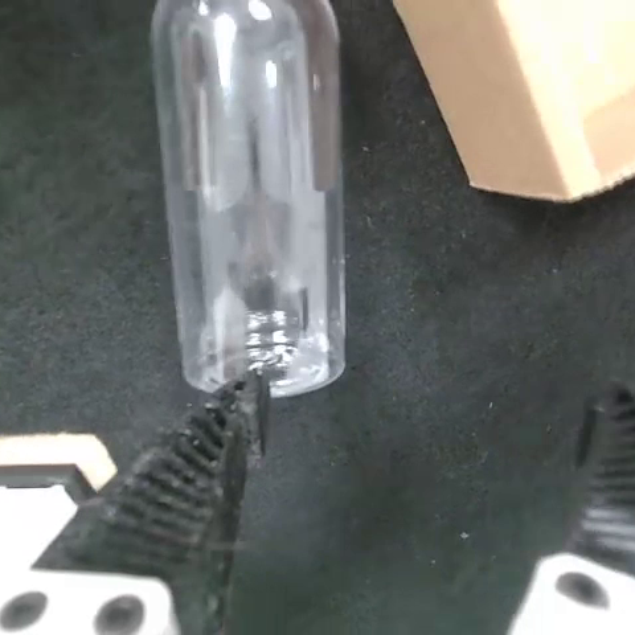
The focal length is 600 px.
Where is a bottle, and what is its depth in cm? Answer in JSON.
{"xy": [245, 69], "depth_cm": 13.0}
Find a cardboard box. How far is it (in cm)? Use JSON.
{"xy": [565, 95], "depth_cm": 12.2}
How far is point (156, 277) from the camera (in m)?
0.17
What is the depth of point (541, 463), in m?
0.21
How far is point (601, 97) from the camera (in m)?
0.18
